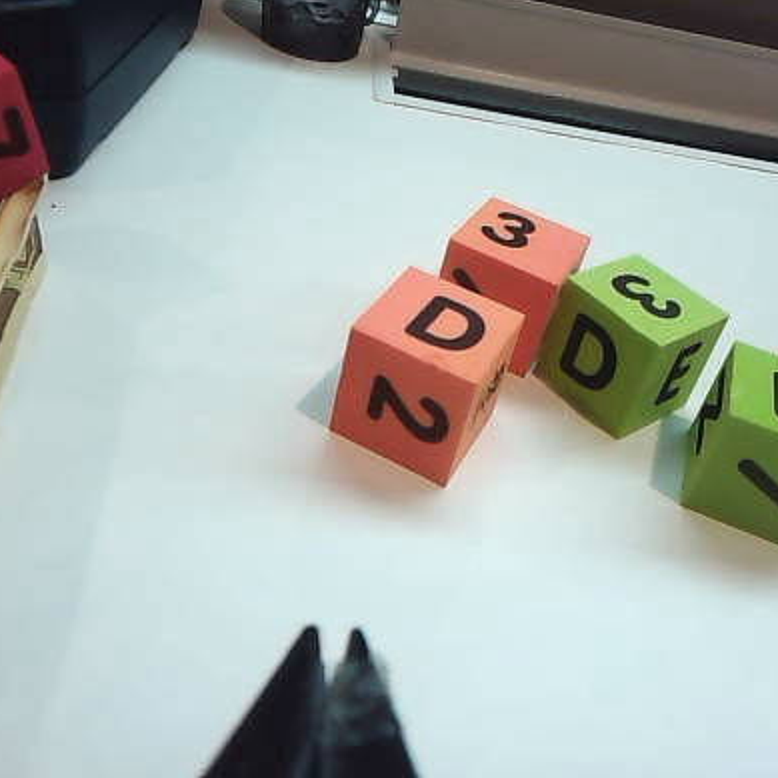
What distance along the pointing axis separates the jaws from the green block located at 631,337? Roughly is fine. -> 24 cm
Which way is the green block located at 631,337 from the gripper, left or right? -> right
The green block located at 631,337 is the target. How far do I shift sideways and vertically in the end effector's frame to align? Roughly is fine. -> right 9 cm; down 11 cm
